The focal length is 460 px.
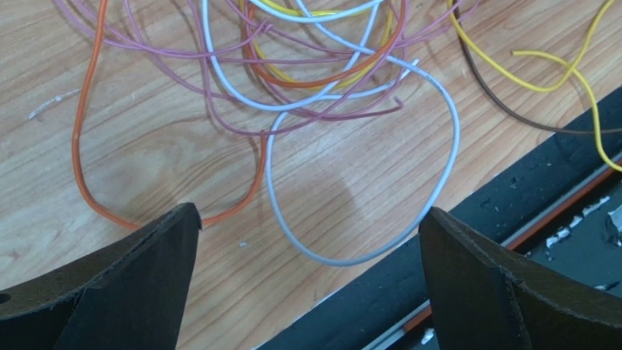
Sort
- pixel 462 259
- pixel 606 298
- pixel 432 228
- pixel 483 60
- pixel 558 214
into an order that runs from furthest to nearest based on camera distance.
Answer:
pixel 558 214 → pixel 483 60 → pixel 432 228 → pixel 462 259 → pixel 606 298

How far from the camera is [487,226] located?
20.9cm

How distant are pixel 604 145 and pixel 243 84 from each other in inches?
6.81

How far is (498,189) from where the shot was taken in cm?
20.8

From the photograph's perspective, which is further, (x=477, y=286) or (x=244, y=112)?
(x=244, y=112)

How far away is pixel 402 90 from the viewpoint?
0.618 ft

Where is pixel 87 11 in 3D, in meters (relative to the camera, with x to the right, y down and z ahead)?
(-0.078, -0.057, 0.158)

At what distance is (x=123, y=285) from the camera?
0.091 metres

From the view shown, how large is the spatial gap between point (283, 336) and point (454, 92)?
0.406ft

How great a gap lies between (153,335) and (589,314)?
3.55 inches

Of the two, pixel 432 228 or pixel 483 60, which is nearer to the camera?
pixel 432 228

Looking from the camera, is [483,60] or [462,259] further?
[483,60]

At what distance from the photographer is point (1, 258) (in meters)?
0.158

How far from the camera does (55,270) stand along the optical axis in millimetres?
91

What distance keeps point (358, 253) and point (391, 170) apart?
0.037 m

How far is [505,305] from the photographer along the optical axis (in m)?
0.085

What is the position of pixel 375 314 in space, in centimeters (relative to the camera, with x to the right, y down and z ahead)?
(2.8, 6.1, 20.2)

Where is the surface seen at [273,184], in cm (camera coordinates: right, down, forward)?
(-1.4, 0.4, 17.8)

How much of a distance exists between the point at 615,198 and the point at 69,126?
0.781 feet

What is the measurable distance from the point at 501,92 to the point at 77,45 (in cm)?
17.0

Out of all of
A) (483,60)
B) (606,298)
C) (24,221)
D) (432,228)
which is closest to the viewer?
(606,298)

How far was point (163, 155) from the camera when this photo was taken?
0.168 meters

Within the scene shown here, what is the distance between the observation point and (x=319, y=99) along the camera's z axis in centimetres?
18.0
